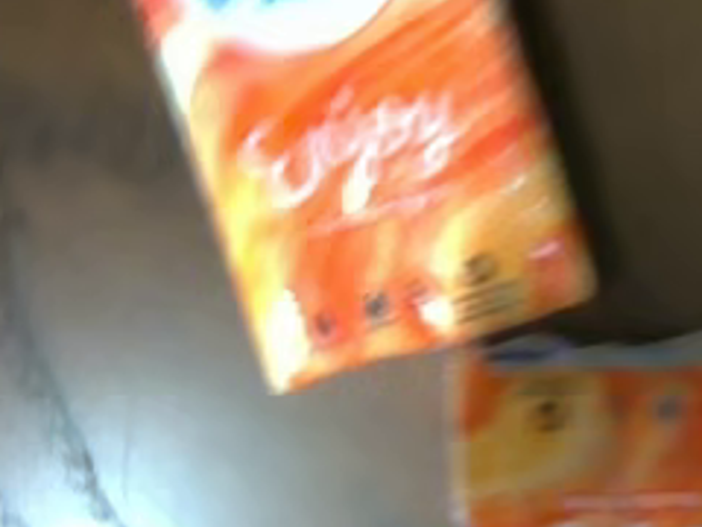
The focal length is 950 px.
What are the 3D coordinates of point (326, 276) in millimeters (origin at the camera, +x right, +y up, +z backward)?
(-3, -2, -149)

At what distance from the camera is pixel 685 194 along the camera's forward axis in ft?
0.556

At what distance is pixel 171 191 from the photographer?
0.181 m

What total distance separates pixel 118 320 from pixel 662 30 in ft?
0.365

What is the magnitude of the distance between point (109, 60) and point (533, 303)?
0.288ft

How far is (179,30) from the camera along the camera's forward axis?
0.502 ft

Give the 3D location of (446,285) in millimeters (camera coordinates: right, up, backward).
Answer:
(15, -3, -148)

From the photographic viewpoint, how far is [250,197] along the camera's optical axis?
0.493 feet

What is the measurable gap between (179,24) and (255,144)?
0.068ft

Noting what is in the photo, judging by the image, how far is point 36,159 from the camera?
0.603 ft

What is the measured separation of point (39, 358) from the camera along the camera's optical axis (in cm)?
18.3

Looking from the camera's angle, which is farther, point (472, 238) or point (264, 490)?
point (264, 490)

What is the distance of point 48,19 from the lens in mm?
184

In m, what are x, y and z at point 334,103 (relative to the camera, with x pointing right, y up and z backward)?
(-0.002, 0.024, -0.150)

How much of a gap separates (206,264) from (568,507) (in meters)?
0.080

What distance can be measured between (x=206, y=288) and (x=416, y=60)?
0.192 feet

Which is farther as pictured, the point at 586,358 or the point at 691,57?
the point at 691,57

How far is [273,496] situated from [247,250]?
0.052 m

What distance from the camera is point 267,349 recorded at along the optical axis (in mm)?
151

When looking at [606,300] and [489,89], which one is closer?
[489,89]

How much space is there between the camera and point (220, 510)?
178mm
